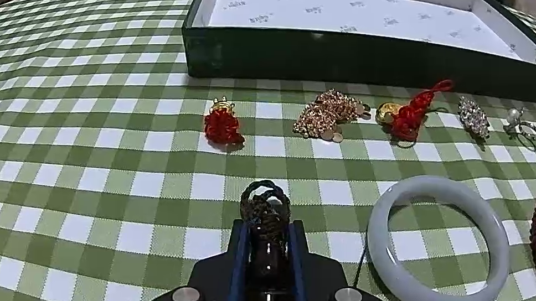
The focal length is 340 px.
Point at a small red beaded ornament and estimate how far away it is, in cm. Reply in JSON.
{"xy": [220, 123], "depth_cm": 17.0}
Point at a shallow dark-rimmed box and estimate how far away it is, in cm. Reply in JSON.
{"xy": [263, 16], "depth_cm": 29.3}
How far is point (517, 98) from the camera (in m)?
0.23
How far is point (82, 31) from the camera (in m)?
0.27
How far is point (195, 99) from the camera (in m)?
0.20
